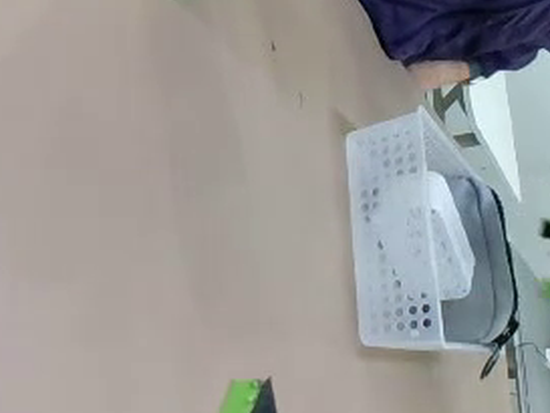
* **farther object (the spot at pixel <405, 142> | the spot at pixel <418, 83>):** the spot at pixel <418, 83>
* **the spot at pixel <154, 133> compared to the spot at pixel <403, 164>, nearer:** the spot at pixel <154, 133>
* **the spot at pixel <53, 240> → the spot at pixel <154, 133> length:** 10.2 centimeters
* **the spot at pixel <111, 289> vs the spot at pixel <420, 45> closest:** the spot at pixel <111, 289>
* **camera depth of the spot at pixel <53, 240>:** 31.1 centimeters
